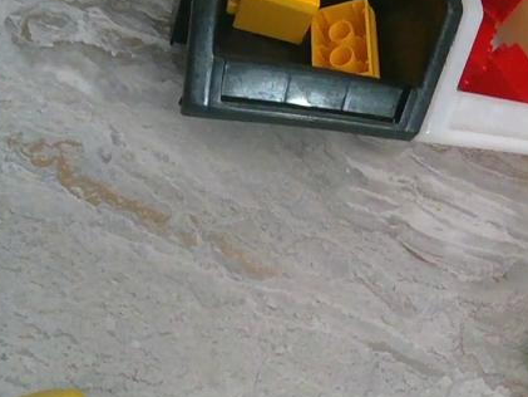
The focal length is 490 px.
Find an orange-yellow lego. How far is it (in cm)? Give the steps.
Pixel: (343, 28)
Edge pixels: (311, 41), (376, 37)
Apparent size = √((376 - 311)² + (41 - 37)²) = 65 px
Actual size ≈ 3.5 cm
Distance = focal length · actual size / apparent size = 490 · 3.5 / 65 = 26.4 cm
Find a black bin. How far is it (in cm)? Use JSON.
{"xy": [245, 76], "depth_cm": 21.1}
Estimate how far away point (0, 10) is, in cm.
21.5
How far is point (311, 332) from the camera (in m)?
0.23
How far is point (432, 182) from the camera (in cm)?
29.2
